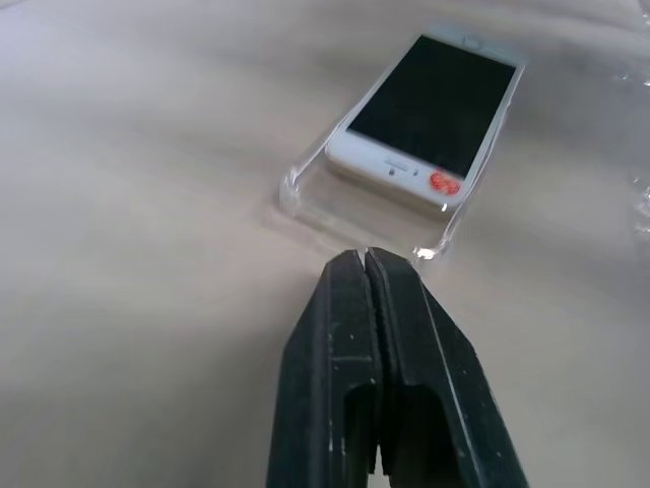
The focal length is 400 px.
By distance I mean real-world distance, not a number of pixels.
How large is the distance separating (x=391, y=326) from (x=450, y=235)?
7.9 centimetres

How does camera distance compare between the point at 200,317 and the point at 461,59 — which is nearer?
the point at 200,317

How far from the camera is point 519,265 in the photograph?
129mm

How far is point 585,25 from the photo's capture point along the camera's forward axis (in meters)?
0.28

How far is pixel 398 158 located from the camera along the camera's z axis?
14.9 cm

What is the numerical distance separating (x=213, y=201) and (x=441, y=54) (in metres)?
0.14

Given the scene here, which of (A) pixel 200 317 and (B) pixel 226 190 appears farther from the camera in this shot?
(B) pixel 226 190

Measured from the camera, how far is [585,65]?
230mm

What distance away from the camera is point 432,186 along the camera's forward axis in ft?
0.47

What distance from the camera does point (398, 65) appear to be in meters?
0.19

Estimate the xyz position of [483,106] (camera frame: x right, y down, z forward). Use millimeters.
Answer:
(71, -62, 177)

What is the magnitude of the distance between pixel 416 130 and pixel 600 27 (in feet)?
0.72

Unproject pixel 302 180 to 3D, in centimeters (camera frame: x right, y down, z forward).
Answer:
(-0.8, -2.3, 14.3)

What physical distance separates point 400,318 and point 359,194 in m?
0.08

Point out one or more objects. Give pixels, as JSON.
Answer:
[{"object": "clear plastic phone case", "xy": [306, 189]}]

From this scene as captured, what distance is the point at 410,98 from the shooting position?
6.84 inches

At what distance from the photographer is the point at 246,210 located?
0.13 metres

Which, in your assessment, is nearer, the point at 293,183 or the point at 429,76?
the point at 293,183
